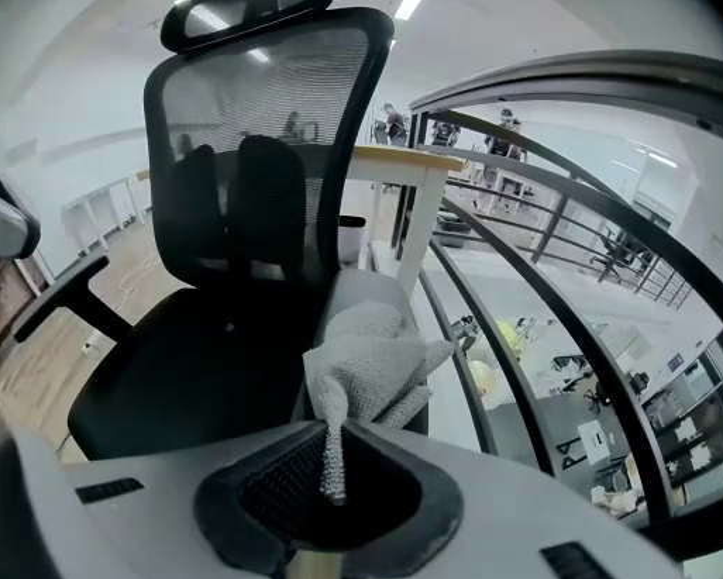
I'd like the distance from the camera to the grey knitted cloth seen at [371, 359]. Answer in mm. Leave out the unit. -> 121
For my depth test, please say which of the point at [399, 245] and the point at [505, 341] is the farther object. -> point at [399, 245]
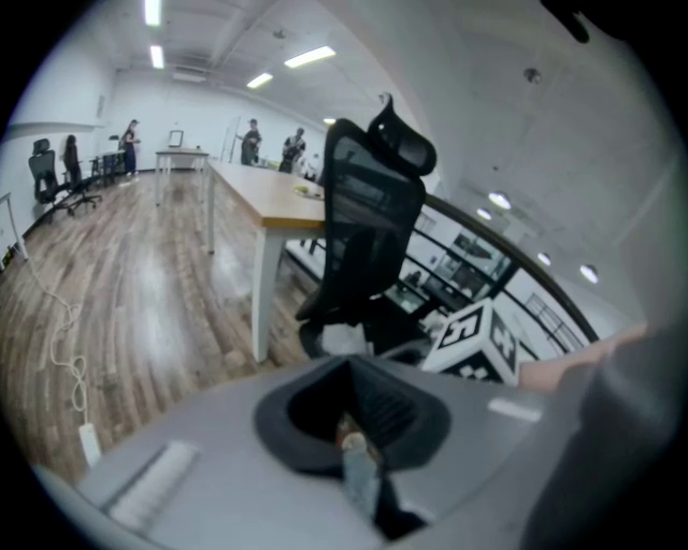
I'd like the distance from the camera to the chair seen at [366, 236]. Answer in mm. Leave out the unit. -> 472
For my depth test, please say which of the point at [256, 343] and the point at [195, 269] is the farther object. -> point at [195, 269]
